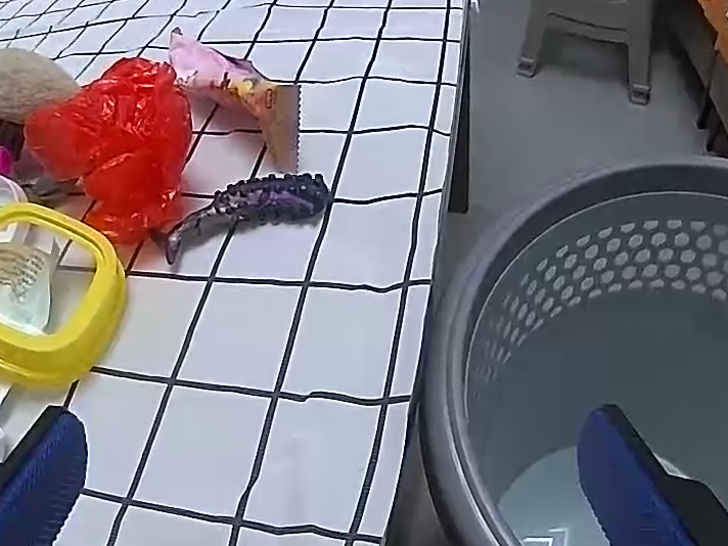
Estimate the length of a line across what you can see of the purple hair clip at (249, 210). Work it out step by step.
True size ≈ 6.7 cm
Edge pixels: (171, 232), (328, 188)
Size in the image = √((328 - 171)² + (232 - 188)²) = 163 px
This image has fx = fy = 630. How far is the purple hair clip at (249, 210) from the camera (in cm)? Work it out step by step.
Distance = focal length · true size / size in the image = 630 · 6.7 / 163 = 25.9 cm
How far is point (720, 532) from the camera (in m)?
0.069
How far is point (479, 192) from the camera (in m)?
1.319
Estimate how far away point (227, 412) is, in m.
0.202
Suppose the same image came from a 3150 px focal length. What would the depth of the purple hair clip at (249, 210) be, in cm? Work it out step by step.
Distance = focal length · true size / size in the image = 3150 · 6.7 / 163 = 129.5 cm
